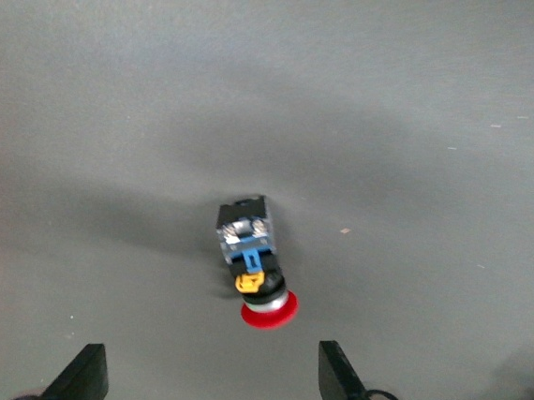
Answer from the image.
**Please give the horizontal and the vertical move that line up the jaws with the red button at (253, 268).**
right 1.9 cm, up 3.7 cm

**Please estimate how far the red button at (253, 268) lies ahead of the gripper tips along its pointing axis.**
4.2 cm

